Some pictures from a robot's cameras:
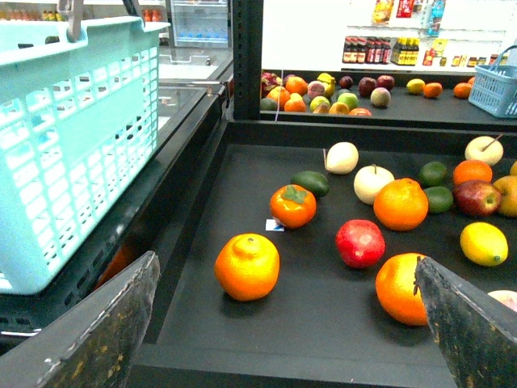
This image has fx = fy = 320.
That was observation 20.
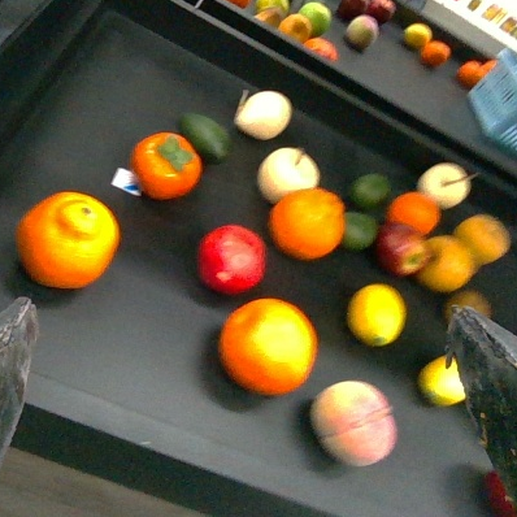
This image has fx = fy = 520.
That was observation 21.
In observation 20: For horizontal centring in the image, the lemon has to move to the left.
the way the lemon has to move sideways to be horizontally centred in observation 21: left.
